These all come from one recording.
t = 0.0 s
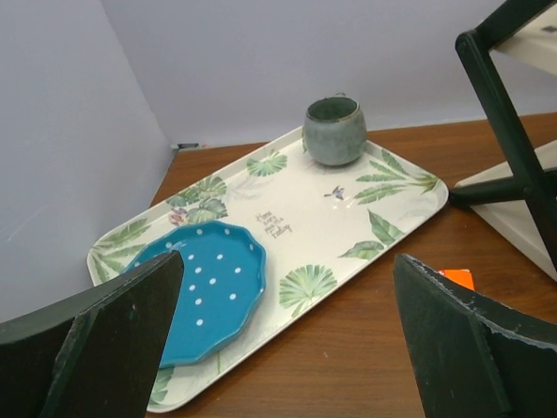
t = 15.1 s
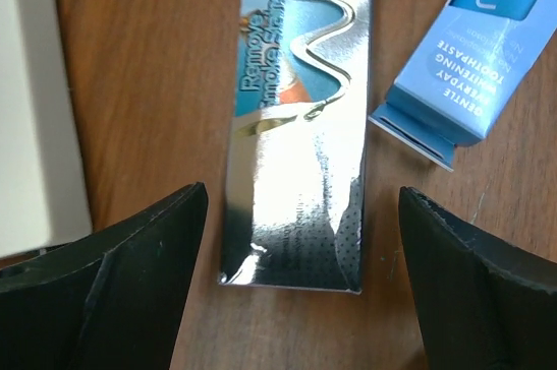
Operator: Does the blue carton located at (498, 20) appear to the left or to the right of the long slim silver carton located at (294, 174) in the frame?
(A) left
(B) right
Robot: (B) right
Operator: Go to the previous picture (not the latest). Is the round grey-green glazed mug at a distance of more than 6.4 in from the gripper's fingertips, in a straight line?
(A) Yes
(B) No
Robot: (A) Yes
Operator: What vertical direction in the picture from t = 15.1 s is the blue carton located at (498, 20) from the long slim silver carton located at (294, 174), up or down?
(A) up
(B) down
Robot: (A) up
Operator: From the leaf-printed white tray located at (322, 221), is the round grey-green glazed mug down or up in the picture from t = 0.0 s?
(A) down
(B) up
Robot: (B) up
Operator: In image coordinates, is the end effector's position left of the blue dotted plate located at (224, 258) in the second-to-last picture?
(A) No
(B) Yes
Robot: (A) No
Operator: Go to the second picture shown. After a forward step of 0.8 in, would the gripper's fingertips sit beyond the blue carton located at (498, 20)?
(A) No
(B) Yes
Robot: (A) No
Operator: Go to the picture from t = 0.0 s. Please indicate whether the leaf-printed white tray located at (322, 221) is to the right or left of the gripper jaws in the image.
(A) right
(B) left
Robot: (A) right
